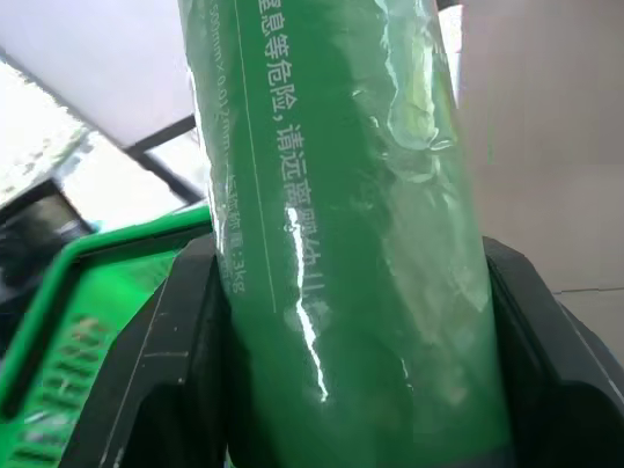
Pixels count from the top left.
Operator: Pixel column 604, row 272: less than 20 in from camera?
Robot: Yes.
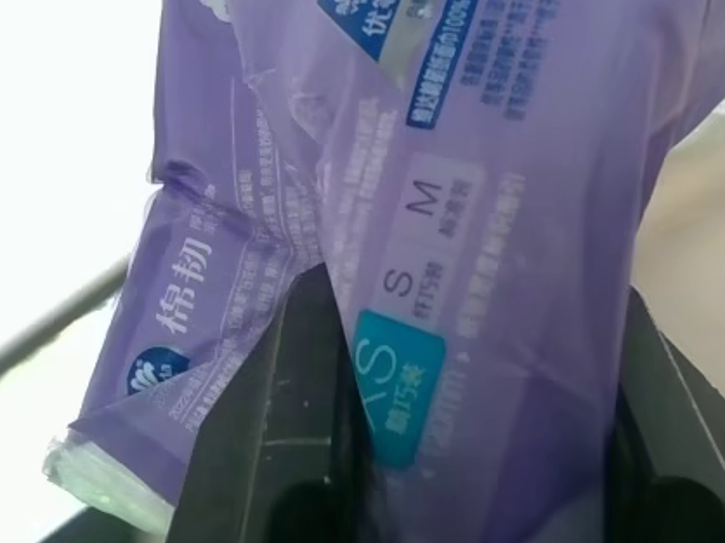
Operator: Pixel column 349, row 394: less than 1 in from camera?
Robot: No.
